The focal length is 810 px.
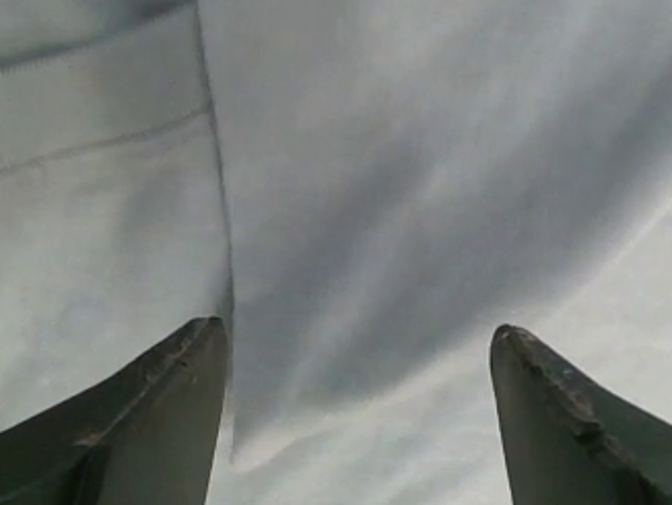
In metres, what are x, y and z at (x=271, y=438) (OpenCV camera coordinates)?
(-0.017, 0.049, 0.212)

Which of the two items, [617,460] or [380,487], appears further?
[380,487]

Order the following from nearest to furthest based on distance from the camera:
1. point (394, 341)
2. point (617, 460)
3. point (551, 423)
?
point (617, 460) < point (551, 423) < point (394, 341)

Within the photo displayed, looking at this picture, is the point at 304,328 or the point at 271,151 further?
the point at 304,328

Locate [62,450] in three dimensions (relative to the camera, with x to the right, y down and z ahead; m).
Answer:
(-0.029, 0.021, 0.086)

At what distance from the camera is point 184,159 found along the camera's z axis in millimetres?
173

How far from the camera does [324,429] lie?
0.711 feet

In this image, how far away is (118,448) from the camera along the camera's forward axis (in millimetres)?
90

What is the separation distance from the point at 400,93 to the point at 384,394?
8.3cm

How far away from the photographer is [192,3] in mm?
159

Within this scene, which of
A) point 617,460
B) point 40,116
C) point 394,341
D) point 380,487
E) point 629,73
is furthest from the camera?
point 380,487

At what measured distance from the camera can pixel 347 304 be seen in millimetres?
200

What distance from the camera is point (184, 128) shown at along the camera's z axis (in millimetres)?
170

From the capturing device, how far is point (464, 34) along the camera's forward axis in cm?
17.2

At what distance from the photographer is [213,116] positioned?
6.71 inches

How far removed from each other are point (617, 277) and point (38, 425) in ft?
0.538

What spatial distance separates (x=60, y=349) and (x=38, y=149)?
5.0 cm

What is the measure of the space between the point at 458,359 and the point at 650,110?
0.080 meters

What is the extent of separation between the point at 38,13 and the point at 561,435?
122mm

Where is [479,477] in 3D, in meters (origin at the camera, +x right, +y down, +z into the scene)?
(0.043, 0.067, 0.239)

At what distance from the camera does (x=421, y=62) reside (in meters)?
0.174

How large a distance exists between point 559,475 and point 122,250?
112mm
